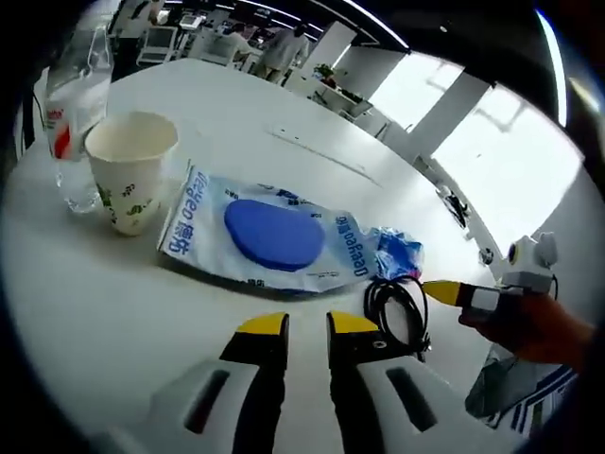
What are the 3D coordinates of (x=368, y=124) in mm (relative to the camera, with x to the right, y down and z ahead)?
(1085, -1837, 3175)

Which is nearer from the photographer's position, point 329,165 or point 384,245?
point 384,245

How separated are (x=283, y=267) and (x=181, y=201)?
10.6cm

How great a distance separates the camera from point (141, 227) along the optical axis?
0.117m

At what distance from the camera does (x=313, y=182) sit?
1.032 ft

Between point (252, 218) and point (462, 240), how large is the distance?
1.072 meters

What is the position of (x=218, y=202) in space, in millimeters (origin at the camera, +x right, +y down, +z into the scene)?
(-86, -22, 177)

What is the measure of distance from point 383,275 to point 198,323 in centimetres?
22.3

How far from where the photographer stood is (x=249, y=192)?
0.703 feet

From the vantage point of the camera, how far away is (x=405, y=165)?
0.992 metres

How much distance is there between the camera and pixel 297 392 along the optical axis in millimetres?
113

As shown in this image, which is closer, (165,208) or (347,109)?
(165,208)

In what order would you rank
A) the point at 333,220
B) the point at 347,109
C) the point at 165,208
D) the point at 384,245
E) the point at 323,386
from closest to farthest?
the point at 323,386 < the point at 165,208 < the point at 333,220 < the point at 384,245 < the point at 347,109

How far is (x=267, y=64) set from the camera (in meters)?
1.876

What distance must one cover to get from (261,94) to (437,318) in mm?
732

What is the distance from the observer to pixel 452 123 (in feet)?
6.783

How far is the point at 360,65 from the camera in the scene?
4062 millimetres

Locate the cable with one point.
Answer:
[397,312]
